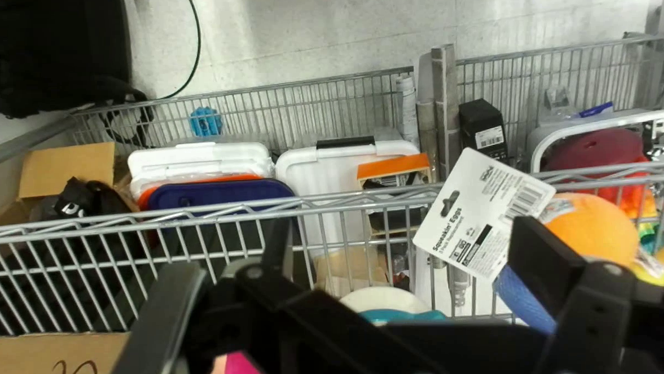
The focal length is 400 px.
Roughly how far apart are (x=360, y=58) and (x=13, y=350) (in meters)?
0.85

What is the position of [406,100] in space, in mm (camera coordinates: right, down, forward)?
(160, -186, 864)

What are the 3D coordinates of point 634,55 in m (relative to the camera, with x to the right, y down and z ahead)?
(0.667, -0.290, 0.893)

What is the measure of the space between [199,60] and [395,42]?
488 millimetres

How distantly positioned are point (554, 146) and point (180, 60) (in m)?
0.88

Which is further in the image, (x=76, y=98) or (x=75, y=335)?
(x=76, y=98)

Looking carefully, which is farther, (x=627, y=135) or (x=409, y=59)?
(x=409, y=59)

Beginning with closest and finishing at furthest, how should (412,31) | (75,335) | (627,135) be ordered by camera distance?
(75,335) < (627,135) < (412,31)

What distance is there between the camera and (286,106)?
3.318 feet

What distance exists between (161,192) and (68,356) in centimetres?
41.4

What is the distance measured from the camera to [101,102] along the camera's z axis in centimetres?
100.2

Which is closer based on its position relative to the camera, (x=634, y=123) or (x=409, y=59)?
(x=634, y=123)

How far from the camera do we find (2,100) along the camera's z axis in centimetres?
67.3

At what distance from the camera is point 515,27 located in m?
0.94

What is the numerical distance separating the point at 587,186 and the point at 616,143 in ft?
1.64

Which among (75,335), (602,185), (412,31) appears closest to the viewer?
(602,185)

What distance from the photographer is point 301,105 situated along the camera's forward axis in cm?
102.4

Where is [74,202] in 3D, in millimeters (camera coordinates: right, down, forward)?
(-496, 29, 773)

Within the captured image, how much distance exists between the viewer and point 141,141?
3.580 feet

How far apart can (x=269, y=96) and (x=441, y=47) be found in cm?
43.4

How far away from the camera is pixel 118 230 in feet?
1.27

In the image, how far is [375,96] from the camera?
1.00m

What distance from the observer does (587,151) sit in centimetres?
74.9
